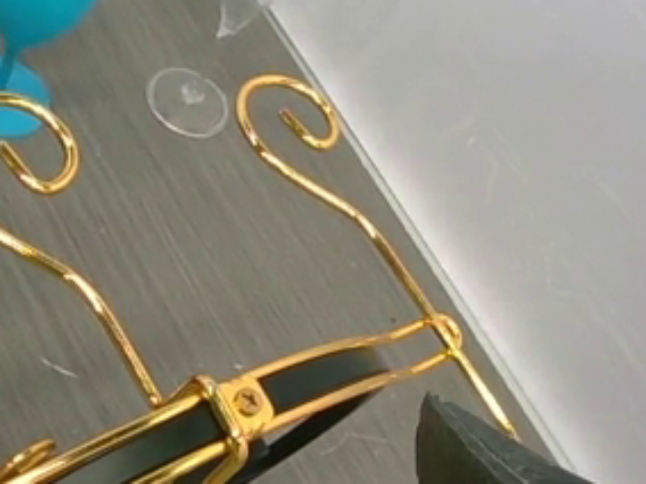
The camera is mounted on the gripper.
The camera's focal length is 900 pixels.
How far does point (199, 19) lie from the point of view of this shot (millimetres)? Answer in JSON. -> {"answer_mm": 770}
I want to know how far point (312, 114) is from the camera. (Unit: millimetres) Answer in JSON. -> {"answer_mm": 786}
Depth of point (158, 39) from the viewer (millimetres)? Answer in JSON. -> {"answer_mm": 732}
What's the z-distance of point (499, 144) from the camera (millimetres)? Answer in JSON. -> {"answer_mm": 700}
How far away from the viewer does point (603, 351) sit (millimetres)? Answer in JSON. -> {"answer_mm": 675}
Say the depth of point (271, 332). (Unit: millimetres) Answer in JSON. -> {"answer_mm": 623}
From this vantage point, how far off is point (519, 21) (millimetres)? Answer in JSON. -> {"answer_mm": 667}
